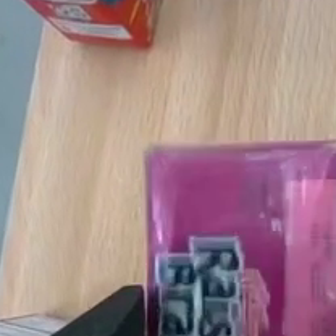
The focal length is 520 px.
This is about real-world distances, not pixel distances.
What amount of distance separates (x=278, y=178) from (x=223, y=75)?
14.4 centimetres

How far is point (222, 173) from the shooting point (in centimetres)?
10.6

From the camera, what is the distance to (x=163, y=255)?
0.11 m

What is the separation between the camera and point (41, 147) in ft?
0.86

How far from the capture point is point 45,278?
251mm

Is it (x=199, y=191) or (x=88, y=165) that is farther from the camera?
(x=88, y=165)

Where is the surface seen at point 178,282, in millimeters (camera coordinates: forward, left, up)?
(104, -2, -23)

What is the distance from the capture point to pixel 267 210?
10.2 centimetres

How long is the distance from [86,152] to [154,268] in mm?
156

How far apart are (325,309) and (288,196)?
0.076 feet

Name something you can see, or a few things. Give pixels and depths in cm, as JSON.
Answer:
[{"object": "Raisin Bran box", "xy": [246, 314], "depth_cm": 10.1}]

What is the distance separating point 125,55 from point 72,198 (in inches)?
2.86

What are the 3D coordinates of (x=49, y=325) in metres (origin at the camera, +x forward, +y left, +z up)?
(0.220, 0.050, -0.067)

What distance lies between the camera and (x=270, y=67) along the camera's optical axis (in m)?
0.23

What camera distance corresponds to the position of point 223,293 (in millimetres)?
102

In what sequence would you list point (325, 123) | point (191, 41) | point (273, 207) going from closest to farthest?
point (273, 207) < point (325, 123) < point (191, 41)

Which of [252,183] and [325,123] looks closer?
[252,183]

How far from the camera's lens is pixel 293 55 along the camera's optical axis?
9.12 inches
